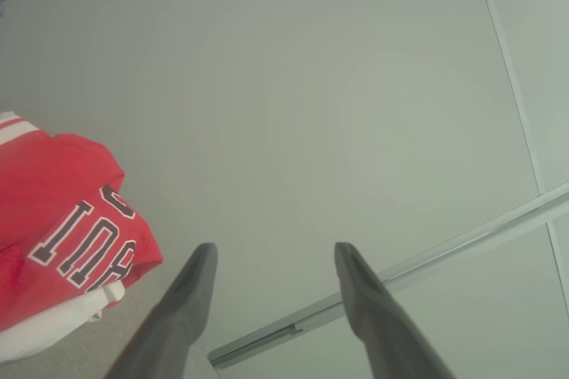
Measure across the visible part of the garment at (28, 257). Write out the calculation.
Actual size ≈ 16.6 cm
Endpoints: (28, 122), (28, 355)
Size in the image = 355 - 122 = 233 px
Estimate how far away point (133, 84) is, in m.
0.651
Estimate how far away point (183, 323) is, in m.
0.073
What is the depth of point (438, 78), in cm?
68.4
